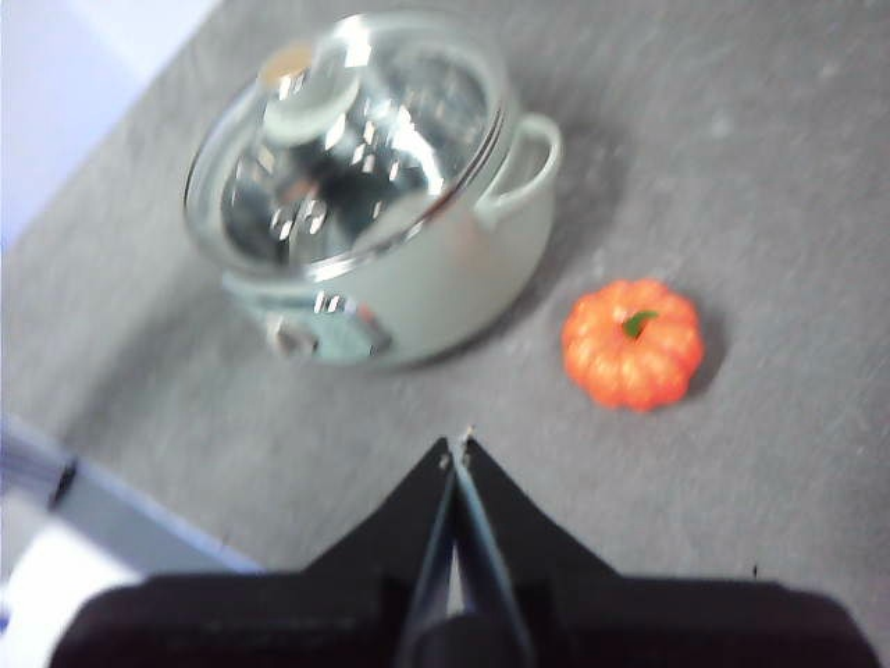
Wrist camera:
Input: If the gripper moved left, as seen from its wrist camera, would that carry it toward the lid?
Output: yes
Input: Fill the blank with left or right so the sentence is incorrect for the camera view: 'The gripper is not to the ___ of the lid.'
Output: right
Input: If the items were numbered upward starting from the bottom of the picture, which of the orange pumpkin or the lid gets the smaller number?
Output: the orange pumpkin
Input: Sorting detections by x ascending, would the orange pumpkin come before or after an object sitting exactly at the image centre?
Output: after
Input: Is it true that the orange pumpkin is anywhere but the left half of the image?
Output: yes
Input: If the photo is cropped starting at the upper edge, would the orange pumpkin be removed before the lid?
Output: no
